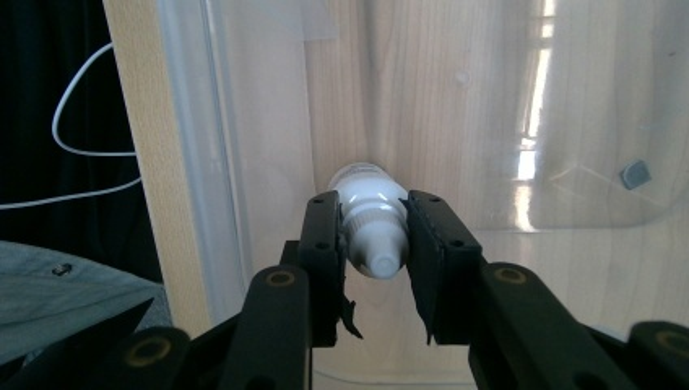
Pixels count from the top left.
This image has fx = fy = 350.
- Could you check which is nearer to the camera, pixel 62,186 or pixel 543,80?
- Pixel 543,80.
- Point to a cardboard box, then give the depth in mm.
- Cardboard box not found.
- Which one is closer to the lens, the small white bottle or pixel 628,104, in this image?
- The small white bottle.
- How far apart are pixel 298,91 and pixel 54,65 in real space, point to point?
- 131 millimeters.
